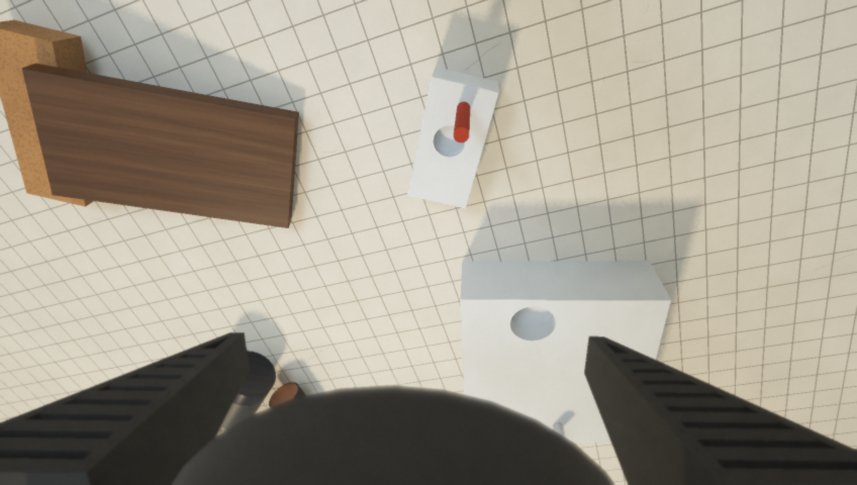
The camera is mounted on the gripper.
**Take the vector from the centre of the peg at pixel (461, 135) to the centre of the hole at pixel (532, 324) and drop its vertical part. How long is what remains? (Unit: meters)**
about 0.161 m

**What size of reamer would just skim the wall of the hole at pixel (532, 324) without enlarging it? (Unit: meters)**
about 0.033 m

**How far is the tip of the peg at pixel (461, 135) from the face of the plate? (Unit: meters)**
about 0.051 m

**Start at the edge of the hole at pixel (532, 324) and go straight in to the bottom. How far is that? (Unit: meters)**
about 0.015 m

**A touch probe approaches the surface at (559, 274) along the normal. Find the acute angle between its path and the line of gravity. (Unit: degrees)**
about 90°

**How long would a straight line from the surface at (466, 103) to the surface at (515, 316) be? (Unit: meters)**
about 0.167 m

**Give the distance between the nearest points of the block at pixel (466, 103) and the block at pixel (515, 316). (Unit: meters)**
about 0.062 m

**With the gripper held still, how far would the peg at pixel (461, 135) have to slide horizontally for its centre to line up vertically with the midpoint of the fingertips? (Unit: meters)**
about 0.032 m

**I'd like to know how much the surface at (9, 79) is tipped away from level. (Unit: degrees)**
about 0°

